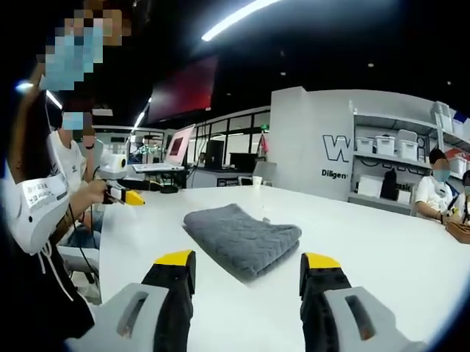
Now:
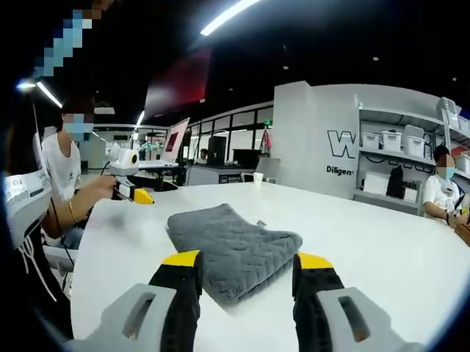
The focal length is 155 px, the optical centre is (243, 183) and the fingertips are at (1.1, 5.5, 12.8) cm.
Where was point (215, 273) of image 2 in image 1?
[236, 256]
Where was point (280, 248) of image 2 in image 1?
[284, 236]
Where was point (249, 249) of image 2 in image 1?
[260, 238]
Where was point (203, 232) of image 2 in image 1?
[219, 226]
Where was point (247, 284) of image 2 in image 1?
[263, 262]
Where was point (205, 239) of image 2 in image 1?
[221, 232]
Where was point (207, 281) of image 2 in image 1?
[229, 262]
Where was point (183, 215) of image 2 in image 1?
[199, 213]
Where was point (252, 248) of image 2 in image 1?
[263, 237]
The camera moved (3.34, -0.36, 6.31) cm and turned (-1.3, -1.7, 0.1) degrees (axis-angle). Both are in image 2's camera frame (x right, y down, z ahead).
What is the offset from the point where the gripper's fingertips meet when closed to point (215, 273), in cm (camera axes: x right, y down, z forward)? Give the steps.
Same point in image 1: (236, 256)
Lens distortion: too large to triangulate
Depth ≈ 17.9 cm
Right of the camera ≈ -3.7 cm
Down from the camera ≈ 12.2 cm
From the fingertips = (right, down, depth) − fingertips = (-3.7, 12.2, 17.9) − (1.1, 5.5, 12.8) = (-4.8, 6.7, 5.1) cm
Between the fingers? no
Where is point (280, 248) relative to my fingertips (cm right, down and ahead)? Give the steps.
Same point in image 1: (284, 236)
Lens distortion: small
Corrected for the turn = (284, 236) rotated by (1.3, 1.7, -0.1) degrees = (289, 232)
Shift in y = 232 − 248 = -16 px
Pixels from centre = 232 − 183 = 49 px
Depth = (focal length × move down − pixels from centre × move ahead) / shift = (155 × (-0.36) − 49 × 6.31) / (-16) = (-55.8 − 309.19) / (-16) = -364.99 / (-16) = 22.8 cm
Right of the camera ≈ 5.9 cm
Down from the camera ≈ 10.5 cm
From the fingertips = (right, down, depth) − fingertips = (5.9, 10.5, 22.8) − (1.1, 5.5, 12.8) = (4.8, 5.0, 10.0) cm
Between the fingers? no
